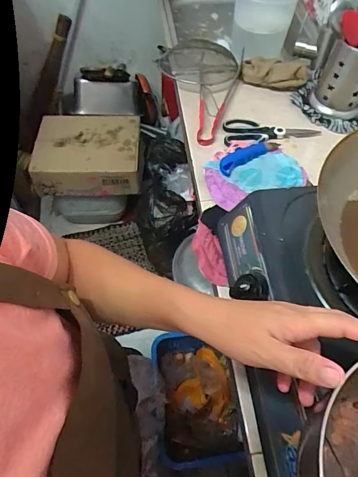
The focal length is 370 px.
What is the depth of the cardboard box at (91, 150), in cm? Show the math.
Edge pixels: (30, 156), (139, 156)
Physical span parallel to the image plane ≈ 41.0 cm
Apparent span = 139 − 30 = 109 px
Distance = focal length × physical span / apparent span = 370 × 41.0 / 109 = 139.2 cm
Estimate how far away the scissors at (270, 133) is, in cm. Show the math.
Edge pixels: (224, 142), (320, 131)
Physical span parallel to the image plane ≈ 19.8 cm
Apparent span = √((320 − 224)² + (142 − 131)²) = 97 px
Distance = focal length × physical span / apparent span = 370 × 19.8 / 97 = 75.5 cm
